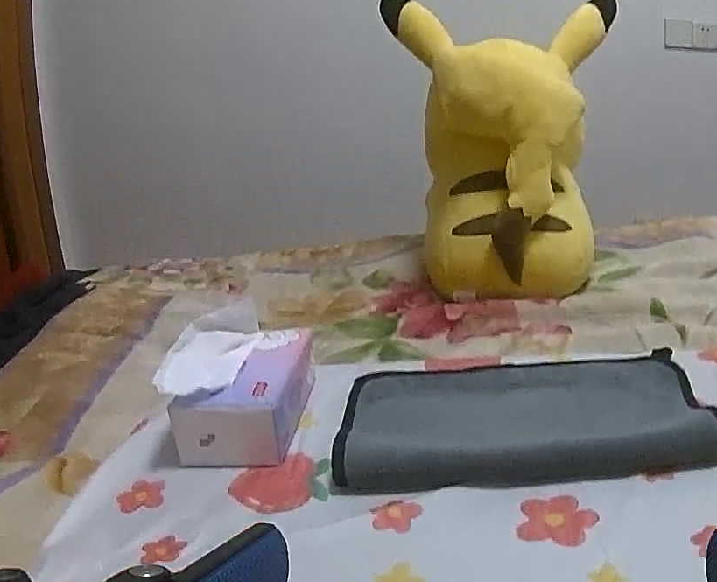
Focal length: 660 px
range to point 648,58: 1.67 meters
camera-nearest of point 186,414 and point 212,228: Point 186,414
nearer the camera, point 471,375 or point 171,255: Point 471,375
point 312,535 camera range: 0.41 meters
